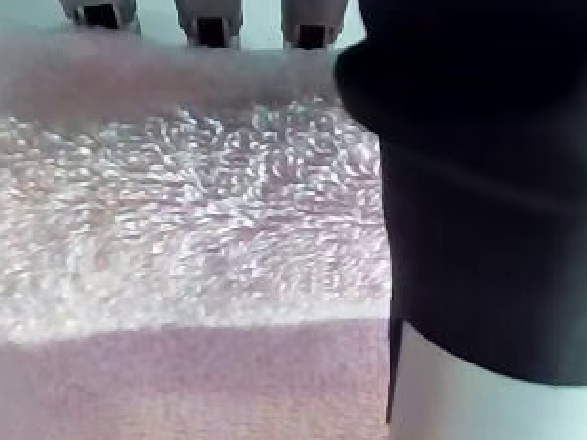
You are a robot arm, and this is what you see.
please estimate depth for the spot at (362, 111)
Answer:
7 cm
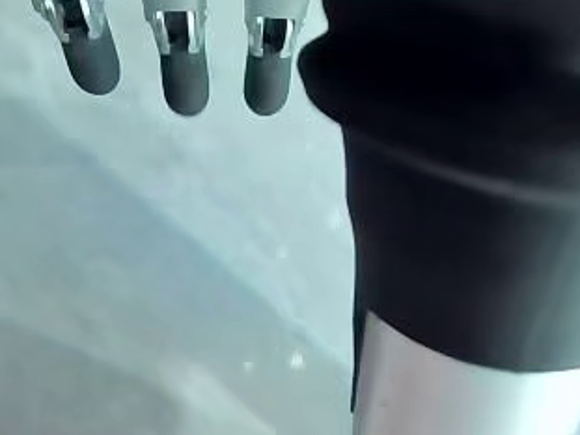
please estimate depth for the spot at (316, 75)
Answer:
6 cm
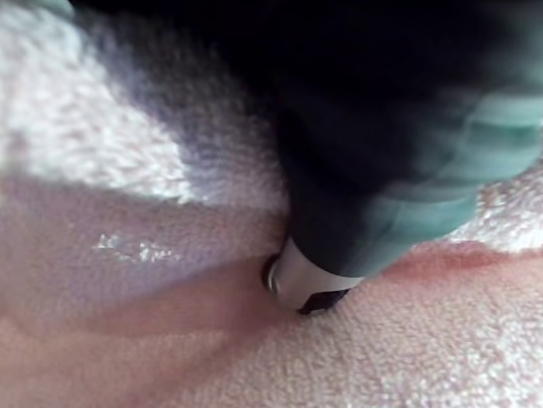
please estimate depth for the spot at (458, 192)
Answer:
7 cm
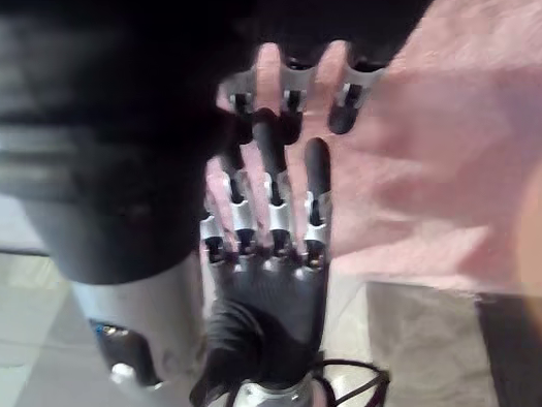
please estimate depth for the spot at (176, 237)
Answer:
7 cm
